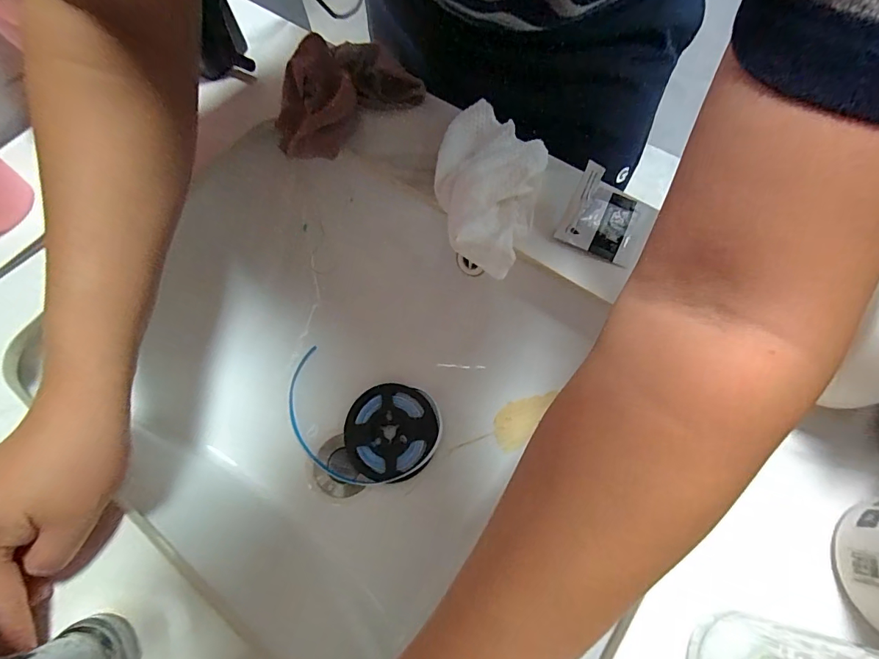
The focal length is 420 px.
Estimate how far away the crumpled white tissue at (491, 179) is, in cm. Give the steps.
Edge pixels: (512, 122), (452, 248)
Real span ≈ 11.0 cm
Span in the image = √((512 − 452)² + (248 − 122)²) = 140 px
Depth = focal length × real span / span in the image = 420 × 11.0 / 140 = 33.0 cm
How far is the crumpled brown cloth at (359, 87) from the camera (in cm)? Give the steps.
Edge pixels: (281, 95), (425, 95)
Real span ≈ 12.6 cm
Span in the image = 425 − 281 = 144 px
Depth = focal length × real span / span in the image = 420 × 12.6 / 144 = 36.8 cm
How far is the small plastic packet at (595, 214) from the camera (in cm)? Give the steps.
Edge pixels: (603, 168), (567, 245)
Real span ≈ 6.3 cm
Span in the image = √((603 − 567)² + (245 − 168)²) = 85 px
Depth = focal length × real span / span in the image = 420 × 6.3 / 85 = 31.1 cm
